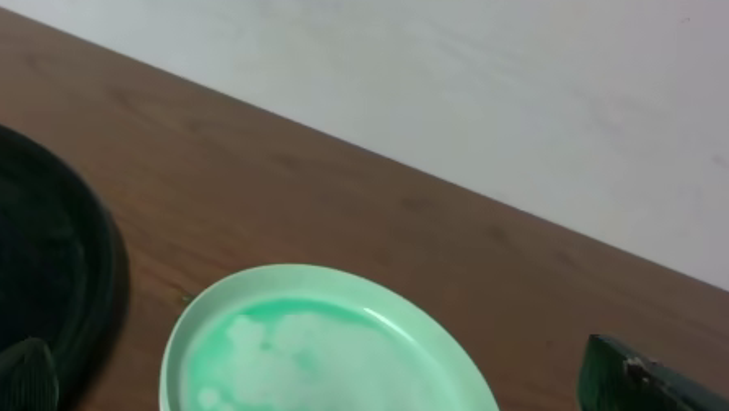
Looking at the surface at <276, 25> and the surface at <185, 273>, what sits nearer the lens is the surface at <185, 273>.
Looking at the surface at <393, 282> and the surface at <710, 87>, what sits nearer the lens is the surface at <393, 282>.
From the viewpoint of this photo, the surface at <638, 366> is 9 cm away.
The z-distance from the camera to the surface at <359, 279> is 36 cm.
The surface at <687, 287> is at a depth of 62 cm.
